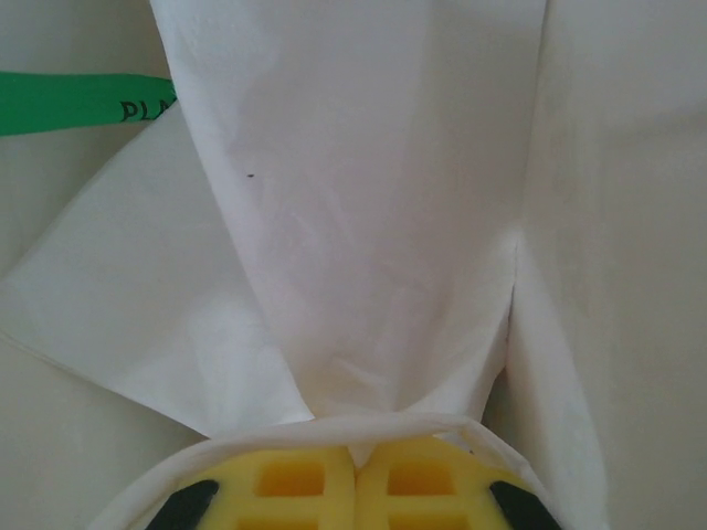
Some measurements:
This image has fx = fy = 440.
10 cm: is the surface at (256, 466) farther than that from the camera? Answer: no
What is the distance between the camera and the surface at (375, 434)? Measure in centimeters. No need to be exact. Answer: It's roughly 8 cm from the lens.
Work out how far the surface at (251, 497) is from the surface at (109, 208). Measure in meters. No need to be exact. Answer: Roughly 0.15 m.
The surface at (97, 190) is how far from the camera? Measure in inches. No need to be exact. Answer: That's 7 in.
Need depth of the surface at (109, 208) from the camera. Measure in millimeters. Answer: 172 mm from the camera.
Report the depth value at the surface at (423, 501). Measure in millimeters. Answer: I'd say 59 mm.
